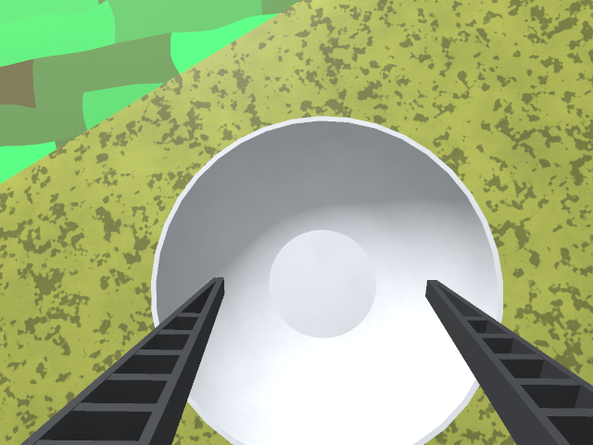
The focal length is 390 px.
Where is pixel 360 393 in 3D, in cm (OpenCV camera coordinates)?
(4.2, 11.1, 25.4)

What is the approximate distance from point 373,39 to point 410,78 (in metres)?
0.045

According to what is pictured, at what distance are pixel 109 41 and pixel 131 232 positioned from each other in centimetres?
17.0

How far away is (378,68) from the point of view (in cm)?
31.8

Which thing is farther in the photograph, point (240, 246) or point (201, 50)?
point (201, 50)

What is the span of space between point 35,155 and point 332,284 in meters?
0.267

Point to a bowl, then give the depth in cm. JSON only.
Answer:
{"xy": [327, 285], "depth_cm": 28.9}

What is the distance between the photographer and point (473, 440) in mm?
270

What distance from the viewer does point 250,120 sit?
0.318 metres

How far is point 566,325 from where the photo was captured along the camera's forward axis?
27.7cm

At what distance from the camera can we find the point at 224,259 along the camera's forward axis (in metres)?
0.279

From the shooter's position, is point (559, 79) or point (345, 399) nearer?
point (345, 399)

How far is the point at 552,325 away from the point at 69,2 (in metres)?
0.473

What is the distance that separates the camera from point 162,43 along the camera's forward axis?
1.100 feet

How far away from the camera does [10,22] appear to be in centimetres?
34.9

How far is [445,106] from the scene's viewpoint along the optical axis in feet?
1.015

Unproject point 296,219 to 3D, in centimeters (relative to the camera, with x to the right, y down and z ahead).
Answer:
(0.0, -0.2, 29.5)

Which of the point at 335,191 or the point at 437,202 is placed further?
the point at 335,191
